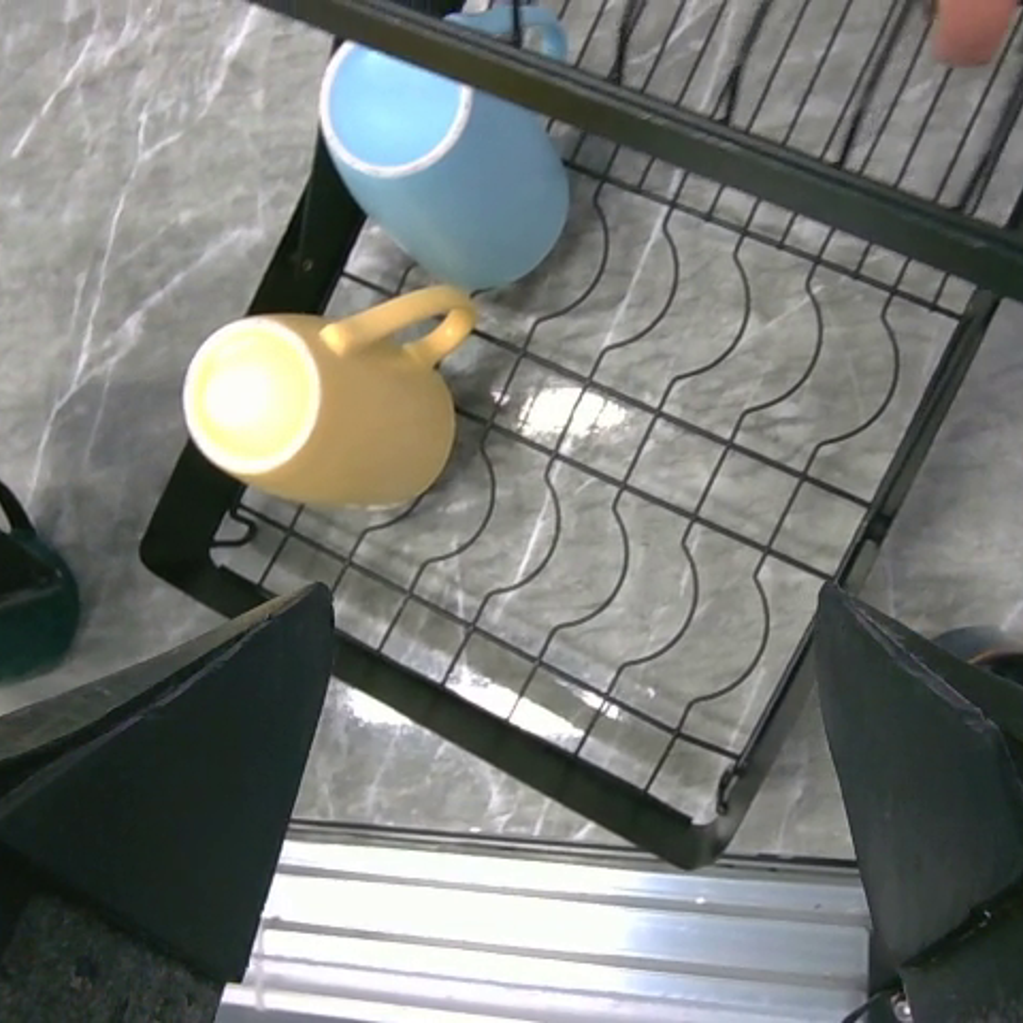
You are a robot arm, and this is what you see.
Question: Looking at the picture, what's the actual width of the beige mug @ <318, 410>? [centimeters] Number only.
Answer: 7.7

